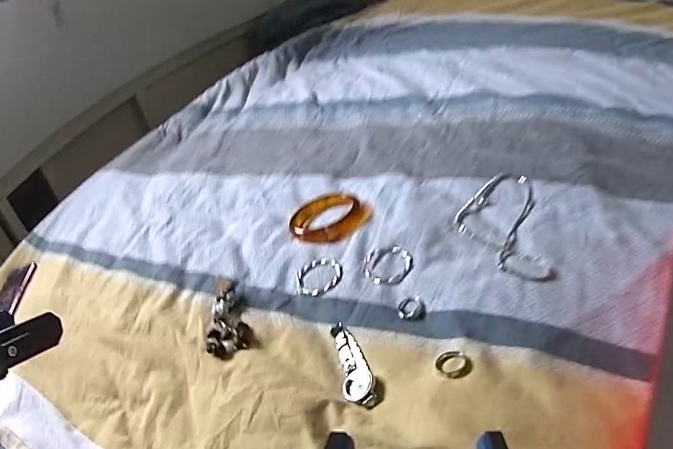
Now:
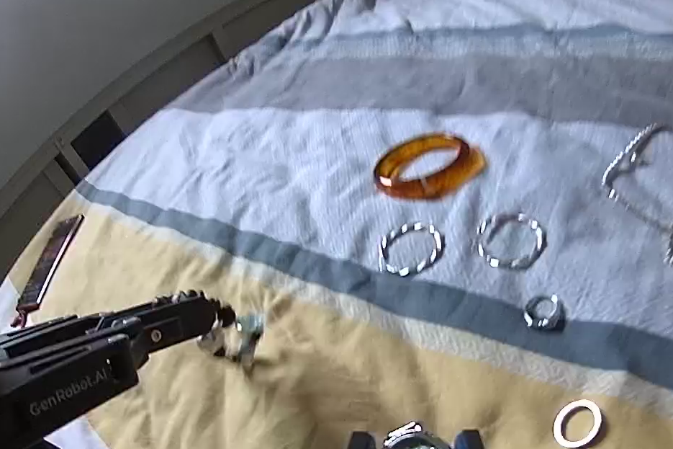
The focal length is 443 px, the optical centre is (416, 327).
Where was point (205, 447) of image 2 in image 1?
[177, 425]
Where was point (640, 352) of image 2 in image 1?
[475, 325]
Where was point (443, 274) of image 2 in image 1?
[342, 291]
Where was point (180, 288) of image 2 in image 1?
[141, 315]
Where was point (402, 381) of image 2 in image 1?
[317, 361]
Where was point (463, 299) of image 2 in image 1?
[356, 306]
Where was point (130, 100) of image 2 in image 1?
[60, 159]
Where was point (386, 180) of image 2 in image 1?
[299, 230]
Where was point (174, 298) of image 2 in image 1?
moved
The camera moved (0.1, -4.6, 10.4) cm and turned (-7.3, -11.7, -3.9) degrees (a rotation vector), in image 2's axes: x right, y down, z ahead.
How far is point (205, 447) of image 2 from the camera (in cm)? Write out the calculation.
In image 1: (177, 425)
Lens distortion: too large to triangulate
Depth by eye: about 22.6 cm
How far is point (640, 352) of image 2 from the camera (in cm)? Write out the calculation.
In image 1: (475, 325)
Lens distortion: too large to triangulate
Depth by eye: about 18.3 cm
